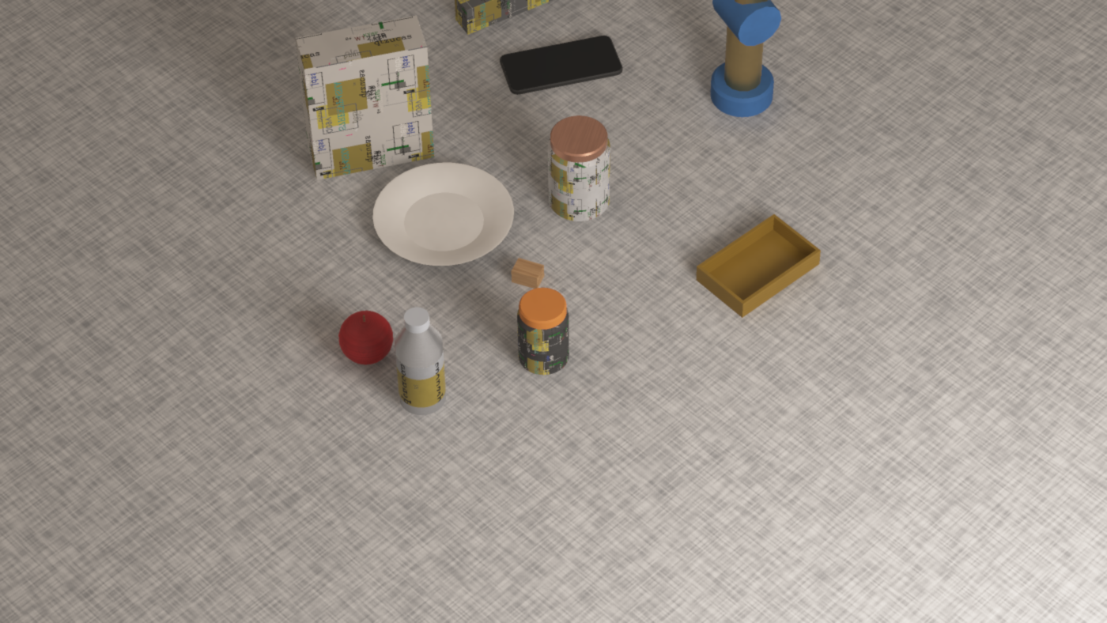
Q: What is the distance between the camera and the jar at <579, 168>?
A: 3.36 metres.
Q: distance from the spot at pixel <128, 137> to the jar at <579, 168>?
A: 0.63 metres.
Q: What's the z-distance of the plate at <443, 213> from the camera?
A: 3.44 metres.
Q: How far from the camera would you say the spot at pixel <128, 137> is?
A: 3.55 metres.
